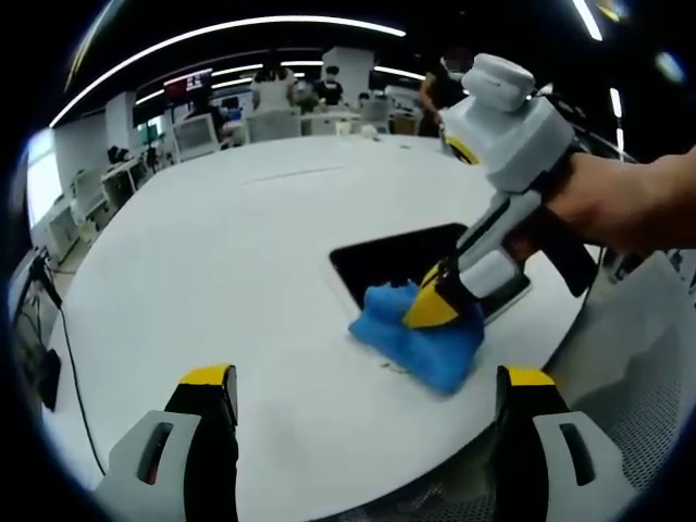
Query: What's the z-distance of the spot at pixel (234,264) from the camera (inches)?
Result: 10
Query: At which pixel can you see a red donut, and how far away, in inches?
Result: Not in frame
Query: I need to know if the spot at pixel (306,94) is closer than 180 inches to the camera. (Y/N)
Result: Y
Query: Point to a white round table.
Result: (218,272)
